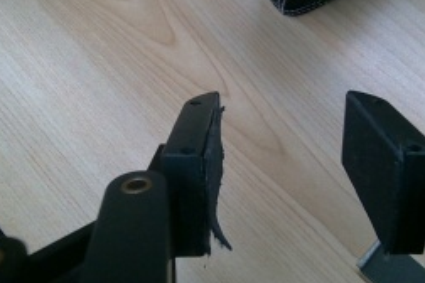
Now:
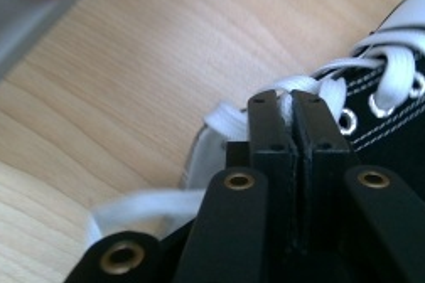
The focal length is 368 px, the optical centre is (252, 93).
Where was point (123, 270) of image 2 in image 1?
on the gripper
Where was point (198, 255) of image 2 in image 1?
on the gripper
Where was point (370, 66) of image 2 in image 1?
out of view
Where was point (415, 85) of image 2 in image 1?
out of view
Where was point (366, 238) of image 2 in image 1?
on the gripper
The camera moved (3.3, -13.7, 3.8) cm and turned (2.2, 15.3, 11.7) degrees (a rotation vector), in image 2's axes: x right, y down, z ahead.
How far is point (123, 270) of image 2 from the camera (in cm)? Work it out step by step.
In image 1: it moves with the camera, so can't triangulate
Depth ~ 5.4 cm
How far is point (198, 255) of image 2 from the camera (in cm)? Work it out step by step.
In image 1: it moves with the camera, so can't triangulate
Depth ~ 5.2 cm
